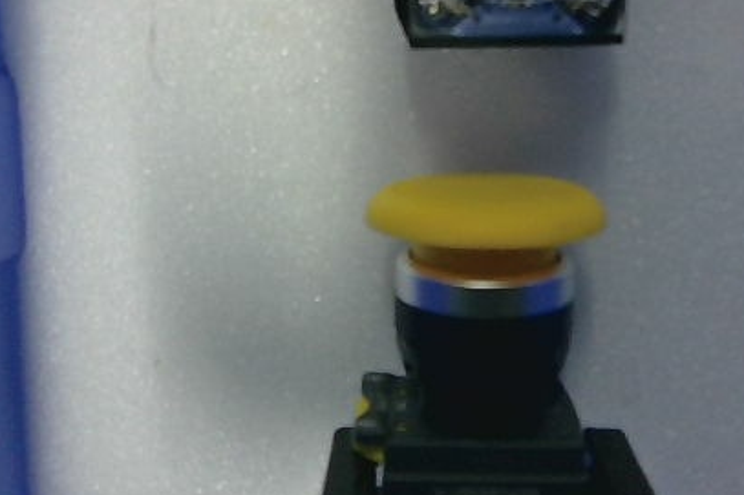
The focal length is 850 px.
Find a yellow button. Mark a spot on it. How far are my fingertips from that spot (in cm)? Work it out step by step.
Where the fingertips would meet: pixel (490, 477), depth ≈ 16.0 cm
Yellow button: pixel (470, 210), depth ≈ 13.6 cm
Forward = object depth − fingertip depth = 13.6 − 16.0 = -2.4 cm
Right of the fingertips ≈ -0.5 cm
Down from the fingertips ≈ -5.1 cm
Distance = √(forward² + right² + down²) = √((-2.4)² + (-0.5)² + (-5.1)²) = 5.7 cm
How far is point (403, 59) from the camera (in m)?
0.156
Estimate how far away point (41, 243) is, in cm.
15.9
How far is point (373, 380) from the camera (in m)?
0.151
